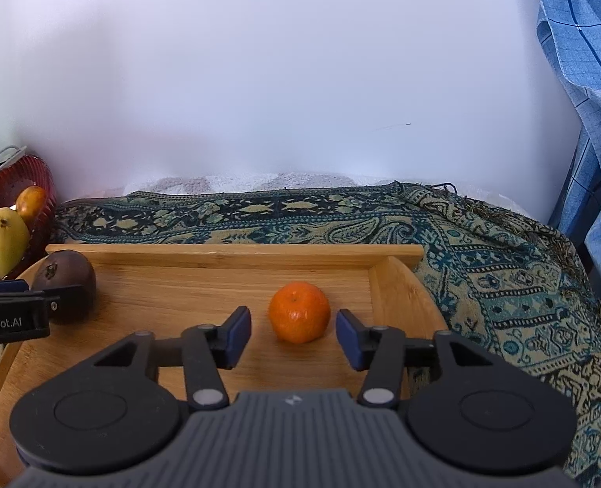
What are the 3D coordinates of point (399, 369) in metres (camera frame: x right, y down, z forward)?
(0.026, 0.033, 0.068)

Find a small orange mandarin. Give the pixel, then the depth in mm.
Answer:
(298,311), 163 mm

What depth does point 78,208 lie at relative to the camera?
36.6cm

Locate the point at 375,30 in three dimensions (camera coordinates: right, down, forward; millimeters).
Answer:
(92, -256, 274)

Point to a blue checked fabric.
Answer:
(572, 71)

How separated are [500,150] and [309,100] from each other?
0.293m

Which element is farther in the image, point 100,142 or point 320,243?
point 100,142

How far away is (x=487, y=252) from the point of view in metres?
0.238

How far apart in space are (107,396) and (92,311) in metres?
0.196

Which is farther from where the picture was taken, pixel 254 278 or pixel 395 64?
pixel 395 64

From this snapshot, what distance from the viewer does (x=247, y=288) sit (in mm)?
210

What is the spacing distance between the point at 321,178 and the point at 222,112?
0.165m

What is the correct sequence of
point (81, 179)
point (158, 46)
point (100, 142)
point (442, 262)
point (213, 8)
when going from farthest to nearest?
point (81, 179)
point (100, 142)
point (158, 46)
point (213, 8)
point (442, 262)

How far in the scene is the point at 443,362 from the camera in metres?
0.068

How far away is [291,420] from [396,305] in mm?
140

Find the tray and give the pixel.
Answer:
(219, 282)

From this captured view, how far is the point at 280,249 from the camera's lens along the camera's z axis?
219 millimetres

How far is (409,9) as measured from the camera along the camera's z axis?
0.813ft

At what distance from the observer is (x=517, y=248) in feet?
0.763

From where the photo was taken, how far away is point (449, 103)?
0.321 m

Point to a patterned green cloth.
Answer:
(494, 290)
